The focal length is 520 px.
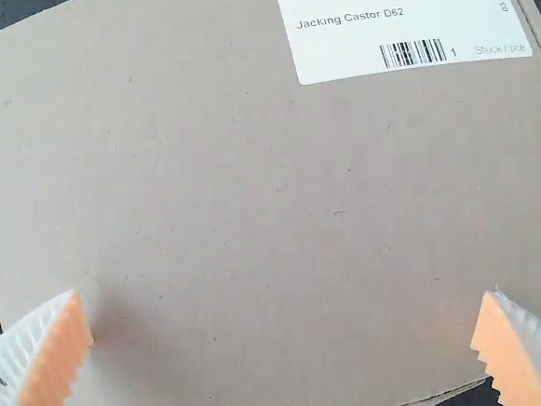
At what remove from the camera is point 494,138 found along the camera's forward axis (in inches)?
5.68

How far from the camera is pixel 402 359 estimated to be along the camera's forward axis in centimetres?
13.3

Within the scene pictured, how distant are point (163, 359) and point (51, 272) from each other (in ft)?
0.130

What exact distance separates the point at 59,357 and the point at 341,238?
8.1cm

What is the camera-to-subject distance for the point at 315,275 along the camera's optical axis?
0.451ft

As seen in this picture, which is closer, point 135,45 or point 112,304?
point 112,304

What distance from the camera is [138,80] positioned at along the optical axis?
144mm

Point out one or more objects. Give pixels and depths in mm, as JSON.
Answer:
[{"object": "white label", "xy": [402, 29], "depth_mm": 151}, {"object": "lid", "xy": [243, 221], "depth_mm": 134}]

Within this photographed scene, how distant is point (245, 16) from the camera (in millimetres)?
152

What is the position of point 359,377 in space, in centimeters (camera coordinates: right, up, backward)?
(2.4, -4.8, -13.2)

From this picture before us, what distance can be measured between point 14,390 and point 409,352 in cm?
10.3

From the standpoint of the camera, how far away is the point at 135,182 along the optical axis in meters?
0.134

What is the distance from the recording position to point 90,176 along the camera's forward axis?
0.135 m

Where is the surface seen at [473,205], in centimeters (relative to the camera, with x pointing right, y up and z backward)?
(5.9, 0.0, -13.9)

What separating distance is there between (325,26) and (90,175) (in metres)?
0.083

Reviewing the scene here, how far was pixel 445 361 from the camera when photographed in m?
0.133
